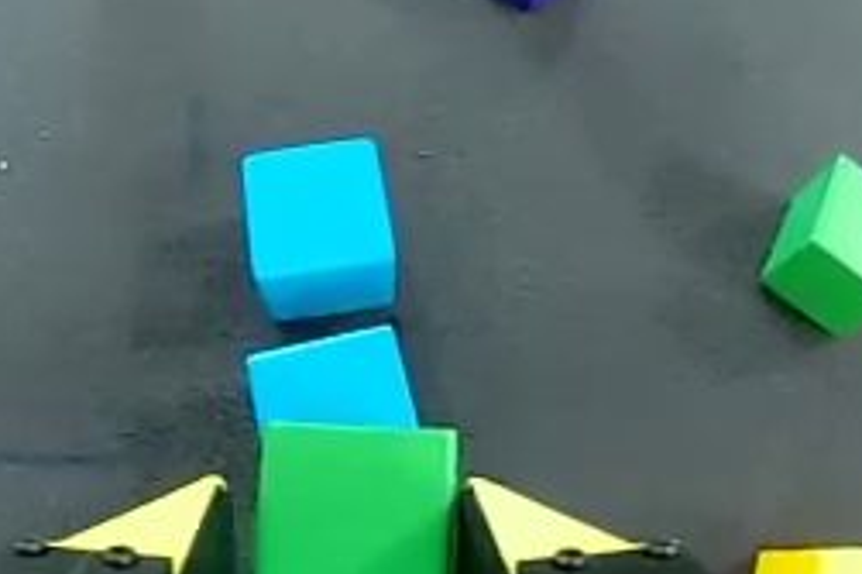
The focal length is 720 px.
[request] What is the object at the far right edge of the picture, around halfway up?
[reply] It is a green block, partly cut off by the edge of the picture.
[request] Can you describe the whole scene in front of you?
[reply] My gripper is at the bottom of the view, with a green block between its yellow-tipped fingers. Two bright blue blocks sit just beyond it on a dark surface, and another green block is at the right. Bits of a yellow object and a dark blue or purple object show at the edges of the view.
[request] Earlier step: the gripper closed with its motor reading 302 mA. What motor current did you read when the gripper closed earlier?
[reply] 302 mA
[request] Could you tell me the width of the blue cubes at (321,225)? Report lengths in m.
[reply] 0.030 m
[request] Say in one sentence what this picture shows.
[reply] It shows a gripper with a green block between its fingers above a dark surface, with blue, green and other colourful objects around it.
